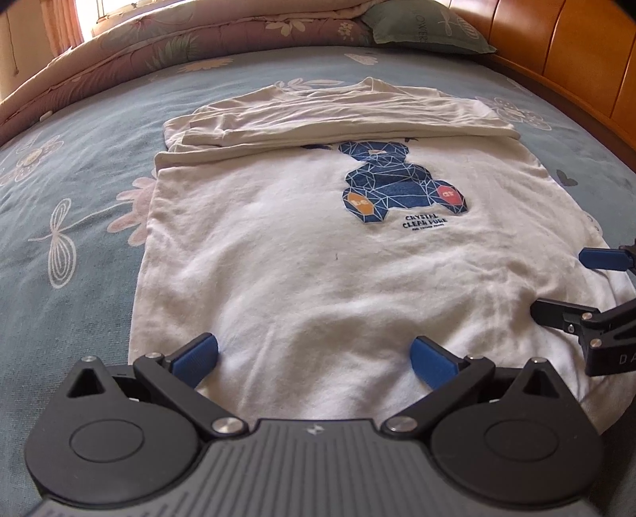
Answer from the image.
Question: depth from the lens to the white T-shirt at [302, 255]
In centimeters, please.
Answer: 18.1

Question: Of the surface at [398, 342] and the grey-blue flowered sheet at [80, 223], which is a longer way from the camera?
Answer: grey-blue flowered sheet at [80, 223]

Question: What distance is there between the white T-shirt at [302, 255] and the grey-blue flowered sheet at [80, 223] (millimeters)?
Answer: 217

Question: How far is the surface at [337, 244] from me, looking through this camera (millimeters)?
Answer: 187

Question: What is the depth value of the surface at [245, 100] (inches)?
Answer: 14.6

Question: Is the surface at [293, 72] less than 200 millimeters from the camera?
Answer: No.

